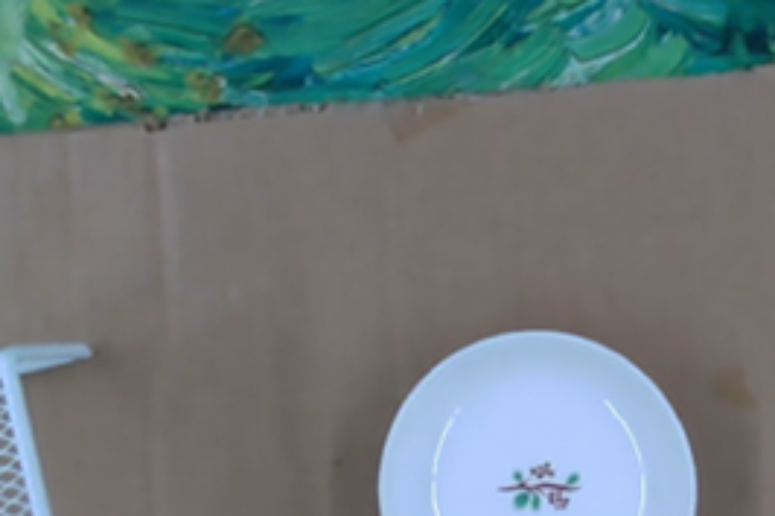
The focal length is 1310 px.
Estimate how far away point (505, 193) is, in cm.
44.6
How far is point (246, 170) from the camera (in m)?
0.454
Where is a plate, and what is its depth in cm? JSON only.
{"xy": [540, 485], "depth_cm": 43.4}
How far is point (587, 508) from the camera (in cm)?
43.2
